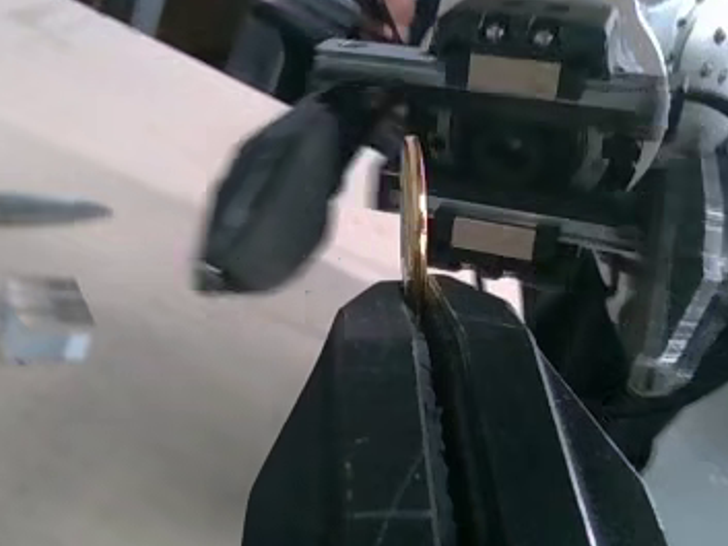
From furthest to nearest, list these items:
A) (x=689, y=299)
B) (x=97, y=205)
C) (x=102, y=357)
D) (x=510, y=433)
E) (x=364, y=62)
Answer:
(x=97, y=205)
(x=102, y=357)
(x=364, y=62)
(x=689, y=299)
(x=510, y=433)

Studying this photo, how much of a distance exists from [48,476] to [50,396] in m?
0.037

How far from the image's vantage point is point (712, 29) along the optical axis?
0.269m

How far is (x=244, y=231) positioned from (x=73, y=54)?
17.98 inches

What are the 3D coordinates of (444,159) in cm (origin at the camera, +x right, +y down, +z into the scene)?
(1.8, -2.6, 18.5)

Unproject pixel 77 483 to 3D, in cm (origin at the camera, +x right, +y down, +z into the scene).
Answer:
(-9.3, 6.9, 26.5)

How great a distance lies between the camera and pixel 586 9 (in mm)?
177

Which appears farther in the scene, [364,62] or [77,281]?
[77,281]

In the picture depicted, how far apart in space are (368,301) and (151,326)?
0.900ft

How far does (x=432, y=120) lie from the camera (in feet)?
0.589

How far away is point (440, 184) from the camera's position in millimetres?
188

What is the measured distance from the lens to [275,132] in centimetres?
17.8

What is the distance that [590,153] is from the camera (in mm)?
174

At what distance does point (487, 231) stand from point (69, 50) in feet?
1.491

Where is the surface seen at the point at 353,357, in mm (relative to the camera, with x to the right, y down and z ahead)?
(-1, 8, 75)

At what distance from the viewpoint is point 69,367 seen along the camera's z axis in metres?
0.305

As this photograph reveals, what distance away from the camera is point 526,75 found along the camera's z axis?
164 mm

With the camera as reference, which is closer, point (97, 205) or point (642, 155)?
point (642, 155)

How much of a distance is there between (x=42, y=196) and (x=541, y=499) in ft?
1.199

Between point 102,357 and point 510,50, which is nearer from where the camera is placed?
point 510,50

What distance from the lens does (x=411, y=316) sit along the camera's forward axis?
3.40 inches

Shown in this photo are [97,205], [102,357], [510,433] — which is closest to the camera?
[510,433]

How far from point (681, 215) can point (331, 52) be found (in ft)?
0.277
